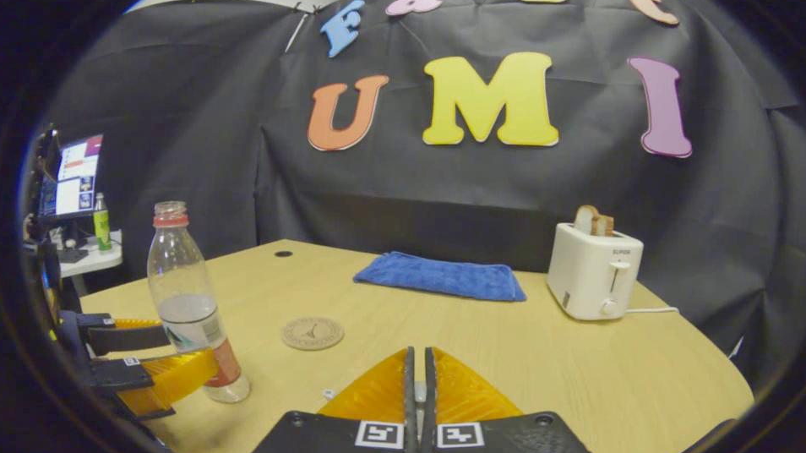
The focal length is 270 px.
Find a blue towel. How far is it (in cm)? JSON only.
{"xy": [438, 275], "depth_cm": 56.8}
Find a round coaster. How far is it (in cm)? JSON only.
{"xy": [313, 333], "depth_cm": 33.6}
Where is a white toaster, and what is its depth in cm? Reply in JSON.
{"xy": [594, 270], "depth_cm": 36.3}
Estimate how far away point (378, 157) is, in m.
0.760
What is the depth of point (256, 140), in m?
0.936
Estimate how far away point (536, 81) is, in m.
0.530
